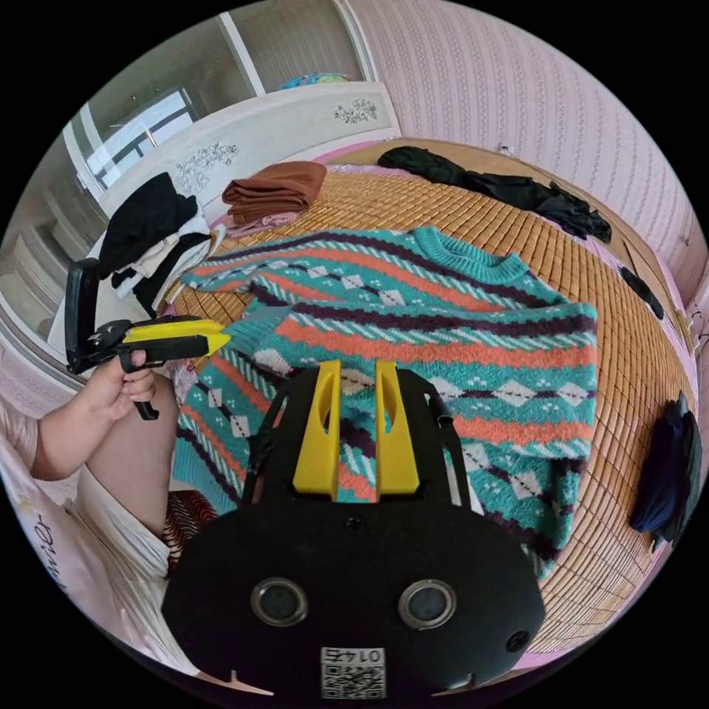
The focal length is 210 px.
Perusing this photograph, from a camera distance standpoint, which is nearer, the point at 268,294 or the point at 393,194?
the point at 268,294

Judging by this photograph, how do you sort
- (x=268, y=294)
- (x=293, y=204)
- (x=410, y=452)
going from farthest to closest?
(x=293, y=204) → (x=268, y=294) → (x=410, y=452)

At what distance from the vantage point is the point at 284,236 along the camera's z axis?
1.628 feet

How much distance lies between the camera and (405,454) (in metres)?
0.068

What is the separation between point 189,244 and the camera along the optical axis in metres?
0.454

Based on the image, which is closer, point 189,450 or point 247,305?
point 189,450

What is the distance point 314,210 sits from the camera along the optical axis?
0.548 metres

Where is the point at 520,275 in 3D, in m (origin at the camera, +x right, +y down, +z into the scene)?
(0.302, -0.154, 0.285)

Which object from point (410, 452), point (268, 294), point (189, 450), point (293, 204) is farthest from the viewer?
point (293, 204)

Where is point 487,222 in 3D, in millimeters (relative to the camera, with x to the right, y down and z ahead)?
(339, -350, 394)

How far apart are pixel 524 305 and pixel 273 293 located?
1.439ft

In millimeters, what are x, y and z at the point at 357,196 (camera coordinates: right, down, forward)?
(9, -535, 555)

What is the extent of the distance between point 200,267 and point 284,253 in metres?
0.343

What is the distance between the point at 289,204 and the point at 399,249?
392 mm

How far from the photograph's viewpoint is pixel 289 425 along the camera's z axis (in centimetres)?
7.9

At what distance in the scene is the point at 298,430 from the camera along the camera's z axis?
3.01 inches

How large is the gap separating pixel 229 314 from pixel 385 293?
1.056 feet

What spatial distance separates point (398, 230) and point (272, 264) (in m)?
0.291

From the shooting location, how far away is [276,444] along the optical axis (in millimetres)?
71

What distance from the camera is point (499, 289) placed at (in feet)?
0.960

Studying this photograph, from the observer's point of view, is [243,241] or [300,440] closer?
[300,440]

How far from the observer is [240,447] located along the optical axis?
0.791 ft

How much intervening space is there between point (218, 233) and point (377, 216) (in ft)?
1.929
